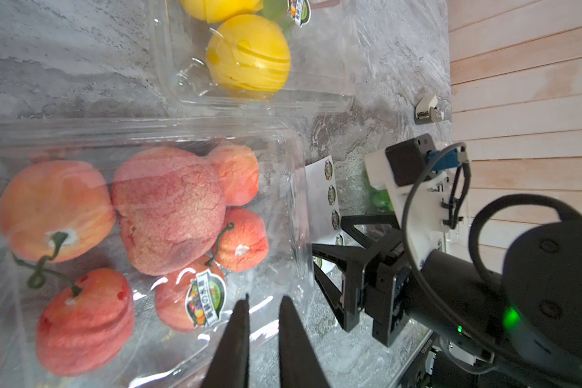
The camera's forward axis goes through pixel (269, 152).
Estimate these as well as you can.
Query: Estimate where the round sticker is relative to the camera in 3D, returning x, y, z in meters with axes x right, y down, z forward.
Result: (0.023, -0.094, 0.171)
